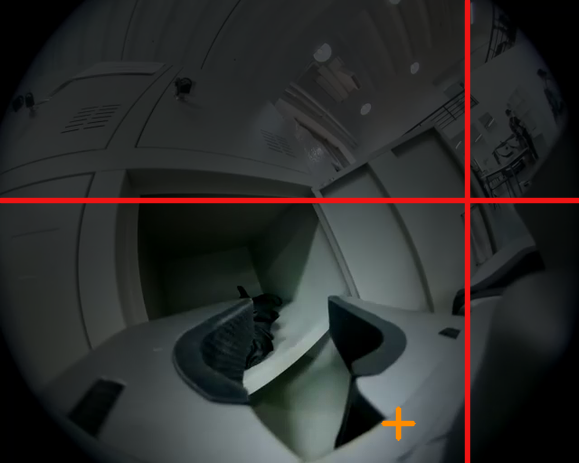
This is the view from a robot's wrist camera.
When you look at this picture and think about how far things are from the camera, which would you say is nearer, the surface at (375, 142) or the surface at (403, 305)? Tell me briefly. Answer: Closer: the surface at (403, 305)
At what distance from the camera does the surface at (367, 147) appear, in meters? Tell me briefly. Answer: Around 4.323 m.
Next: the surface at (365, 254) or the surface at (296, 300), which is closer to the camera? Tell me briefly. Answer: Pretty sure it's the surface at (365, 254).
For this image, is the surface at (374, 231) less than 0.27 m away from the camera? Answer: yes
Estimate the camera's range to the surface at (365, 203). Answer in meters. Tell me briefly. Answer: Approximately 0.198 m.
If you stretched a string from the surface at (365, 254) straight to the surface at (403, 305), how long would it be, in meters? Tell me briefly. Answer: My estimate is 0.104 m.
